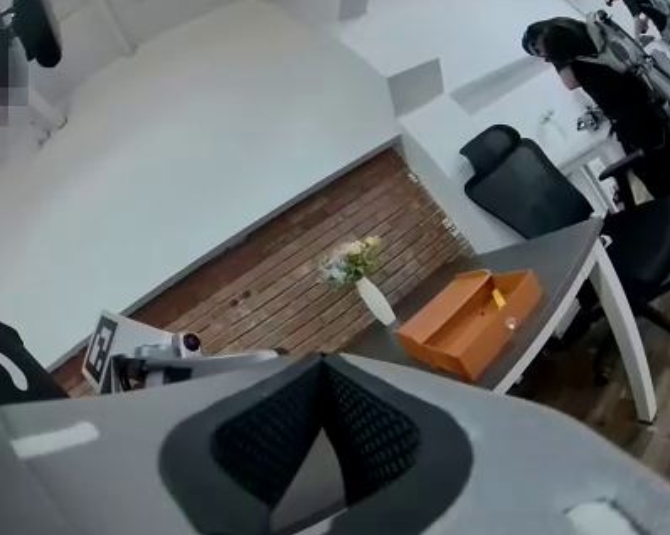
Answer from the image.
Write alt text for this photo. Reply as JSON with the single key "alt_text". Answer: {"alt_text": "Tilted view from a gripper of a room with an open orange box and a white vase of flowers on a dark table, a brick wall section behind, and a black office chair."}
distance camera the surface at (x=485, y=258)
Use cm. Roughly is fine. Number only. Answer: 87
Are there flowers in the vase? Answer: Yes, there are.
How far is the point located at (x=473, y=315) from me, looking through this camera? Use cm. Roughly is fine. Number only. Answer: 54
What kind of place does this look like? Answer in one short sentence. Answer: It looks like an office or lab with white walls and a section of brick wall.
